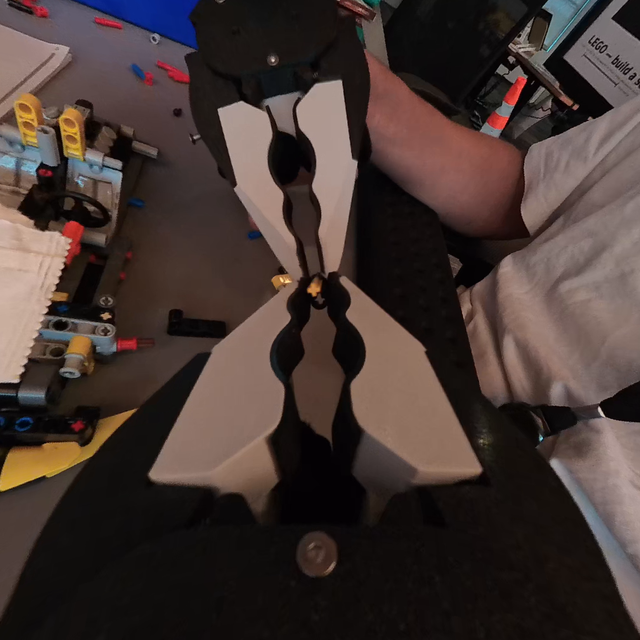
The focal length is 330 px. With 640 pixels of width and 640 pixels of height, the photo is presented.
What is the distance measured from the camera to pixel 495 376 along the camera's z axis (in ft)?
0.89

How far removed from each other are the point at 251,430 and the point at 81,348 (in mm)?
106

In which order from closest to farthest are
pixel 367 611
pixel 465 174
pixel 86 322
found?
pixel 367 611 → pixel 86 322 → pixel 465 174

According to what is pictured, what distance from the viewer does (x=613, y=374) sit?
8.53 inches

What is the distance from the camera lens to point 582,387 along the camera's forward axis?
0.740 ft

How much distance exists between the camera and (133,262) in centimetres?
20.0

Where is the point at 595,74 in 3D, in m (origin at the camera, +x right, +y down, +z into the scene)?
(0.455, -0.406, 0.548)

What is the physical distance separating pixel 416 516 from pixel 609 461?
0.21 meters

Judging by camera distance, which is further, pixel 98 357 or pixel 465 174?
pixel 465 174

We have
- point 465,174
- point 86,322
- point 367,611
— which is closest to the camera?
point 367,611

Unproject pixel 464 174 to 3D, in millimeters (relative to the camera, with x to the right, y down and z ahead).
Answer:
(146, -147, 335)

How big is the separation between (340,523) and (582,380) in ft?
0.63

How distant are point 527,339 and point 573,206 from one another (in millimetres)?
143

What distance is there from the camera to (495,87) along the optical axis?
410.1 centimetres

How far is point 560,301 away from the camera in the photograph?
26.2cm

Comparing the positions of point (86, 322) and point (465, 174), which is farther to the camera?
point (465, 174)

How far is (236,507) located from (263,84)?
194mm

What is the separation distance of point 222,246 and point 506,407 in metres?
0.23

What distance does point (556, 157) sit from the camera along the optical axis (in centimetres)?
32.7

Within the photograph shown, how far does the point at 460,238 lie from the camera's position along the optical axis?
0.43 meters

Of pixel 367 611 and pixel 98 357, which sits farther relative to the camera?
pixel 98 357

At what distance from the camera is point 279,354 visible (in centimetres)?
9.7

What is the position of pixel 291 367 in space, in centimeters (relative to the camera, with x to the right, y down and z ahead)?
(-0.9, 1.4, 10.2)
